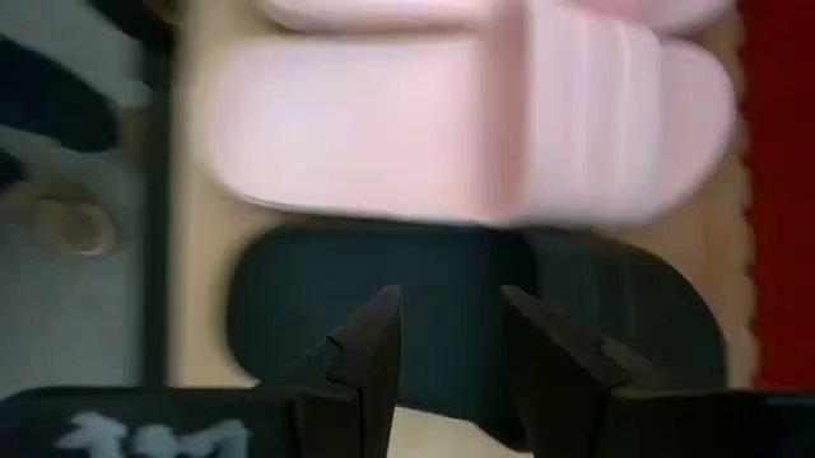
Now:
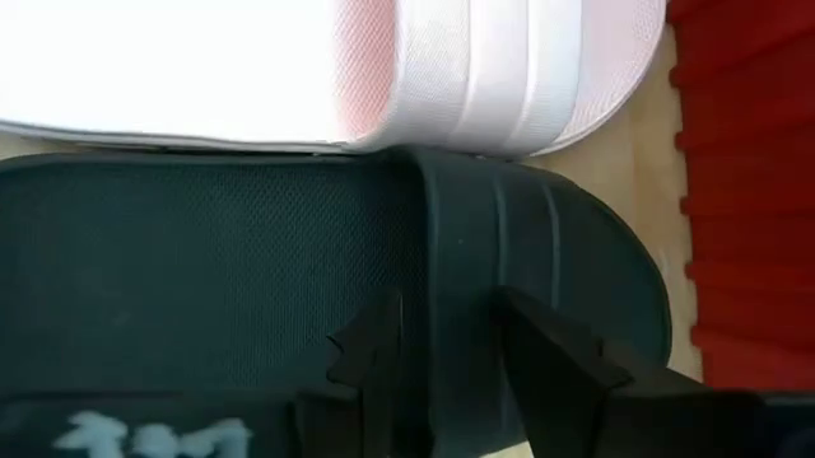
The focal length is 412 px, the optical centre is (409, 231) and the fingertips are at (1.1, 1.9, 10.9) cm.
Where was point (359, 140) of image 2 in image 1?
[492, 220]
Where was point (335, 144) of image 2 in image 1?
[473, 221]
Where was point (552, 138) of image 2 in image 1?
[633, 218]
